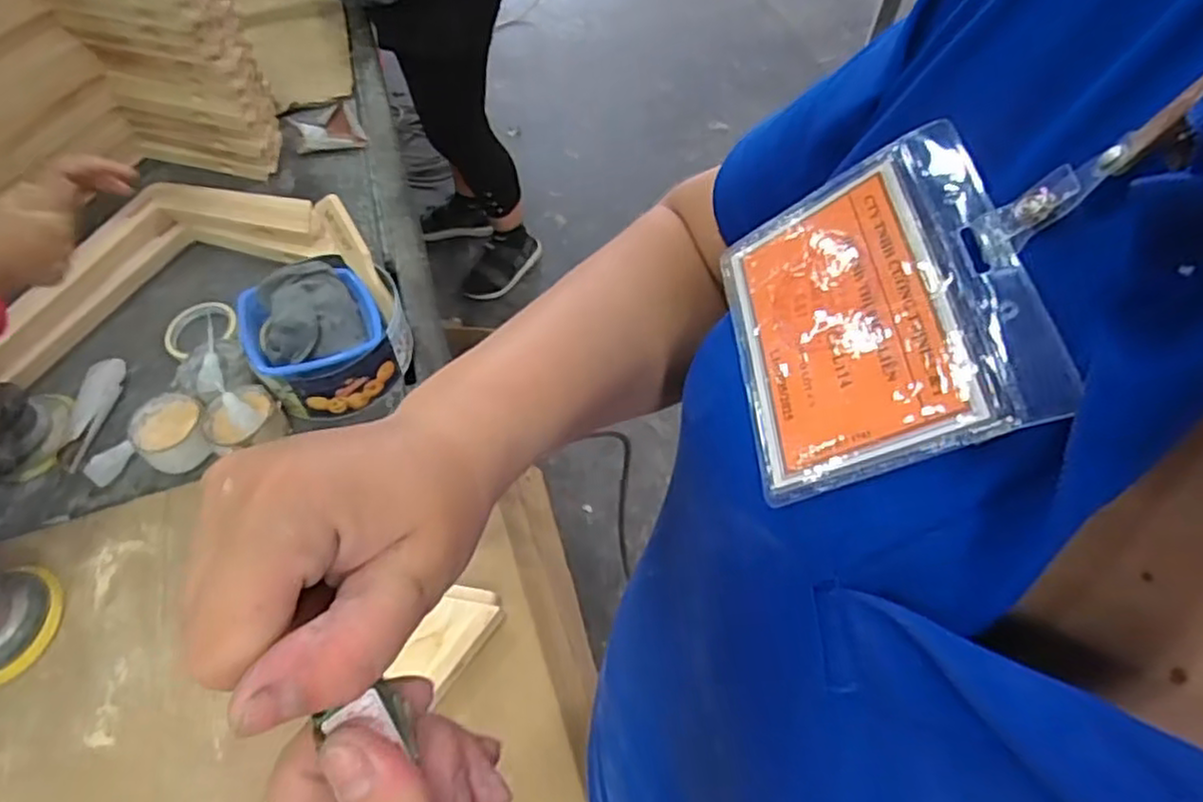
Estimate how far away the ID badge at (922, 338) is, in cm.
21.5
